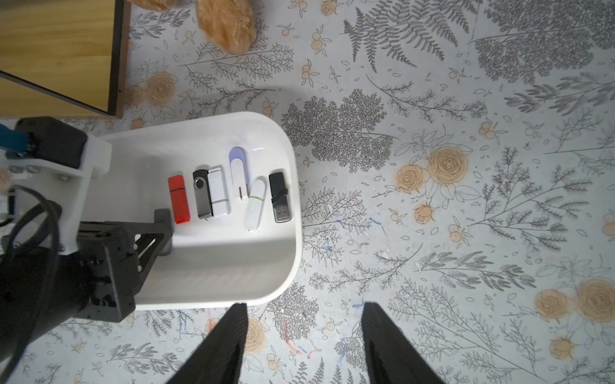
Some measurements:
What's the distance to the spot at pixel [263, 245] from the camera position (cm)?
25.7 centimeters
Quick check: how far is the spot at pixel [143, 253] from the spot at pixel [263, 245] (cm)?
12.2 centimeters
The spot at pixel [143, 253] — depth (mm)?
221 millimeters
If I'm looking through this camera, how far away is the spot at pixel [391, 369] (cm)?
6.7 centimeters
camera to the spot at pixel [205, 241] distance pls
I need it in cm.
26.8 centimeters
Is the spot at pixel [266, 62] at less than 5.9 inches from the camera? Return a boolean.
False
